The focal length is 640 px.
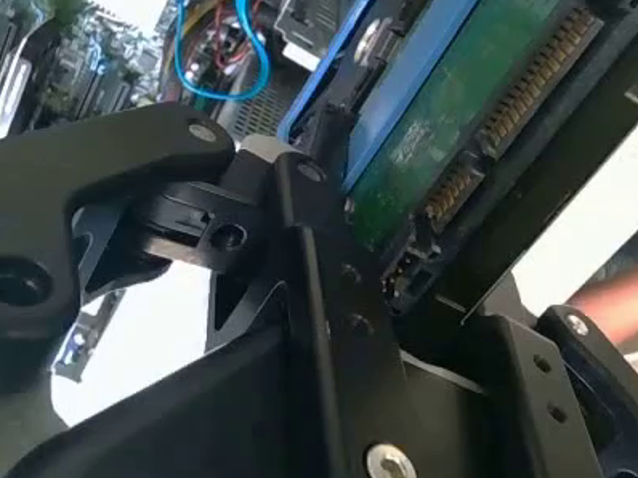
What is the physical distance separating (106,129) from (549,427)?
3.00 inches

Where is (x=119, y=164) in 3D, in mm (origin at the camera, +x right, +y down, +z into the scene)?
(-28, -11, 92)

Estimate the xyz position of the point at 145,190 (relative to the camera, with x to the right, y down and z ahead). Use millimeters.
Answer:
(-26, -7, 97)

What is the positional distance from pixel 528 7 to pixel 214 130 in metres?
0.056

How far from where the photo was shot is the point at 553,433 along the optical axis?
0.084 metres

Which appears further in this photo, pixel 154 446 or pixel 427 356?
pixel 427 356

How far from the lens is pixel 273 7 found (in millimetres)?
364

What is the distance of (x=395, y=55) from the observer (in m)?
0.138

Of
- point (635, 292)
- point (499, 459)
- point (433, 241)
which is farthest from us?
point (635, 292)

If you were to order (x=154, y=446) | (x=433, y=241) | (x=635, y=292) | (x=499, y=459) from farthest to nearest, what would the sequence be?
(x=635, y=292) → (x=433, y=241) → (x=499, y=459) → (x=154, y=446)

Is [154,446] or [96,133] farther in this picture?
[96,133]

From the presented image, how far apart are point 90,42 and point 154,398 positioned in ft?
1.386

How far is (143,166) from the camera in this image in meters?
0.094

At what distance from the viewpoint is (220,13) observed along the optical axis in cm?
37.1

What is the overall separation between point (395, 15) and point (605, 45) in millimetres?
74

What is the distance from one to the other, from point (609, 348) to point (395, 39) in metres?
0.081

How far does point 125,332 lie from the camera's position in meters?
0.573

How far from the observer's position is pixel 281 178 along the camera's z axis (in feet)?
0.353

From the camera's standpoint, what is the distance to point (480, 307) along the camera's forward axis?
11.3cm

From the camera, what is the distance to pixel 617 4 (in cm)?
8.2

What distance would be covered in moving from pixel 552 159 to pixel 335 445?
0.055 meters

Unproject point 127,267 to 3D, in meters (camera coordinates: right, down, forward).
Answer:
(-0.031, 0.004, 0.104)

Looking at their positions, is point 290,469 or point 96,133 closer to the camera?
point 290,469
